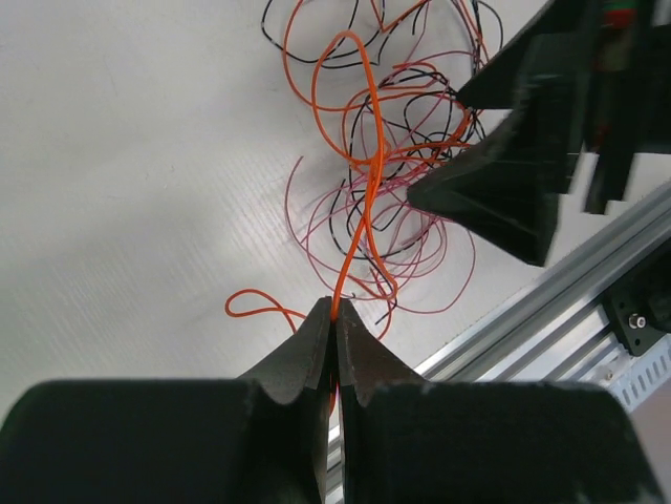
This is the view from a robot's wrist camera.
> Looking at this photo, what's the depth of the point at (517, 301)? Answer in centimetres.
I'd estimate 33.6 centimetres.
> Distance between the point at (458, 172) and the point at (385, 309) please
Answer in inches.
approx 5.7 inches
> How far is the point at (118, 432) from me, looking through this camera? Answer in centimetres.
Somewhere near 3.2 centimetres.
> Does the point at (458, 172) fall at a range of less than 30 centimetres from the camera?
yes
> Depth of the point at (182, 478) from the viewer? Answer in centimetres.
3.0 centimetres from the camera.
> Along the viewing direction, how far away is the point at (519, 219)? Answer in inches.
About 6.9 inches from the camera.
